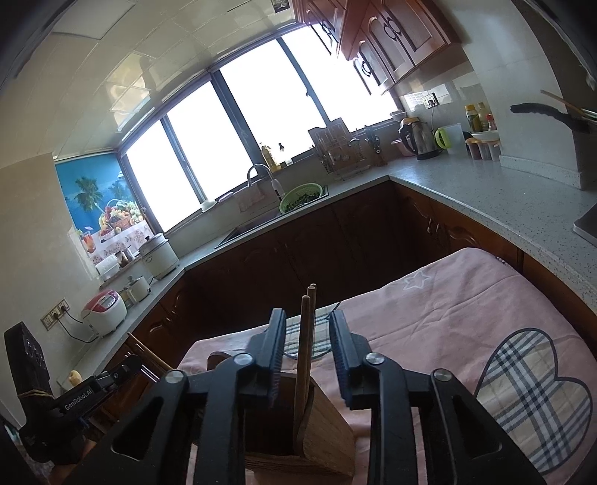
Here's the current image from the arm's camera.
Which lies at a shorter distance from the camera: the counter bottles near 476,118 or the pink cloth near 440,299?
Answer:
It's the pink cloth.
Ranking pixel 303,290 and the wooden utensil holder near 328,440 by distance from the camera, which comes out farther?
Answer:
pixel 303,290
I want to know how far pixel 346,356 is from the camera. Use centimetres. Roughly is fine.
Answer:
Around 8 cm.
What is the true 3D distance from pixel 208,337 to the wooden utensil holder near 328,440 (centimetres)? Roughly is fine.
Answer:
Straight line: 149 cm.
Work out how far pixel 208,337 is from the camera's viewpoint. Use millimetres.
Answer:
Pixel 208,337 sits about 1420 mm away.
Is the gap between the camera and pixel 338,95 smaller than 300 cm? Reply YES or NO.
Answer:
YES.
